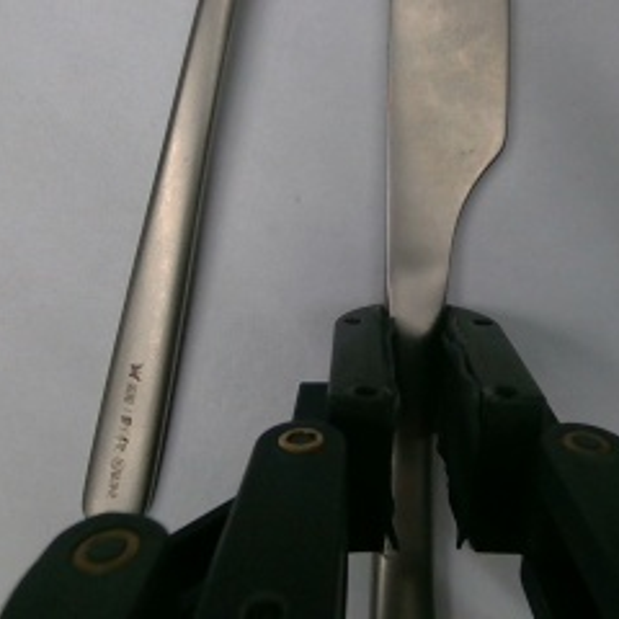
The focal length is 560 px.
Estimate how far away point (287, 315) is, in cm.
10.7
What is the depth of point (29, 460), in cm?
11.5
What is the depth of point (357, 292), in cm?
9.9
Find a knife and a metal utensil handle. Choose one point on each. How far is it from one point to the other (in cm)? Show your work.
Knife: pixel (450, 32), depth ≈ 8.0 cm
Metal utensil handle: pixel (125, 455), depth ≈ 11.3 cm
Offset in the image plane ≈ 9.1 cm
Depth offset = 11.3 - 8.0 = 3.3 cm
Total distance = √(offset in the image plane² + depth offset²) = √(9.1² + 3.3²) = 9.7 cm
